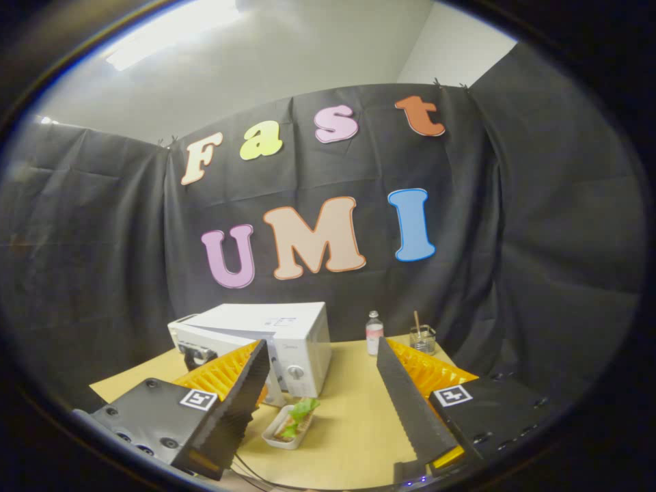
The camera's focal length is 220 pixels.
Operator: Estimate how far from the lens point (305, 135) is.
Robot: 88.3 centimeters
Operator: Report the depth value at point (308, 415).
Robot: 32.0 centimeters
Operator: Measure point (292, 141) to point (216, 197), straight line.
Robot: 47.0 centimeters
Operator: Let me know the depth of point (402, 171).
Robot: 79.9 centimeters
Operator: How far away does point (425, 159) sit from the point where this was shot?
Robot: 78.1 centimeters
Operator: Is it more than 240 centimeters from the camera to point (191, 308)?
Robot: nope
